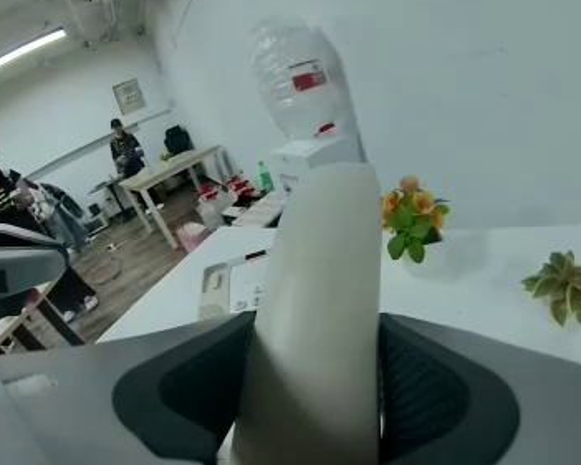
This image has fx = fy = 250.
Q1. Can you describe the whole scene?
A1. A gripper with dark pads is in front of a white table, with a long, smooth, off-white object between its fingers. Behind it are a cream device with buttons, some plants and a water dispenser against a pale wall. Further back, a person in a cap stands near a wooden table in a room with a wood-look floor.

Q2. How much farther from the camera is pixel (146, 126) than pixel (138, 4) (meters)? Roughly is fine. Return JSON.
A2. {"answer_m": 1.55}

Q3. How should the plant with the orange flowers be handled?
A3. Hold it low down by its pot and avoid squeezing the petals or leaves.

Q4. Range to pixel (323, 364) (meters)? Roughly is fine. Return JSON.
A4. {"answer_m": 0.08}

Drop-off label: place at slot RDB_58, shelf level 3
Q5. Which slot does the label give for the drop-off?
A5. Slot RDB_58

Q6. Which one is deeper in the image, pixel (441, 57) or the handset at (318, 275)? Return JSON.
A6. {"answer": "pixel (441, 57)"}

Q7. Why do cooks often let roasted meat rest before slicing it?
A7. Resting helps the meat keep more of its juices when it is cut.

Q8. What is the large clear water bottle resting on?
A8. It is upside down on top of a white water dispenser.

